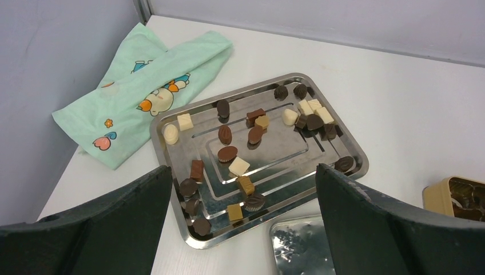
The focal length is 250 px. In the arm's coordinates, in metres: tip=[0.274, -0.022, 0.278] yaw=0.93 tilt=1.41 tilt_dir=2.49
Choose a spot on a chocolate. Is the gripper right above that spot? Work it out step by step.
Chocolate: at (225, 134)
Spot straight below the gripper: (236, 237)
Error right in the picture: about -0.023 m
Error up in the picture: about 0.176 m
Picture right, in the arm's axes = (cos(yaw), sin(yaw)) = (cos(0.93), sin(0.93)) = (0.598, 0.802)
Picture up, in the arm's axes = (-sin(yaw), cos(yaw)) = (-0.802, 0.598)
Move = error right * picture right + error up * picture up = -0.023 * (0.598, 0.802) + 0.176 * (-0.802, 0.598) = (-0.155, 0.087) m
New position = tip + move = (0.274, -0.022) + (-0.155, 0.087) = (0.119, 0.065) m
Length of the move = sqrt((-0.155)^2 + 0.087^2) = 0.178 m
Lined up (within 0.02 m)? 0.178 >= 0.02, so no
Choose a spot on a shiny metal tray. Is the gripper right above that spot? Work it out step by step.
Shiny metal tray: at (288, 154)
Spot straight below the gripper: (236, 237)
Error right in the picture: about 0.094 m
Error up in the picture: about 0.143 m
Picture right, in the arm's axes = (cos(yaw), sin(yaw)) = (cos(0.93), sin(0.93)) = (0.598, 0.802)
Picture up, in the arm's axes = (-sin(yaw), cos(yaw)) = (-0.802, 0.598)
Move = error right * picture right + error up * picture up = 0.094 * (0.598, 0.802) + 0.143 * (-0.802, 0.598) = (-0.058, 0.161) m
New position = tip + move = (0.274, -0.022) + (-0.058, 0.161) = (0.216, 0.139) m
Length of the move = sqrt((-0.058)^2 + 0.161^2) = 0.171 m
Lined up (within 0.02 m)? 0.171 >= 0.02, so no
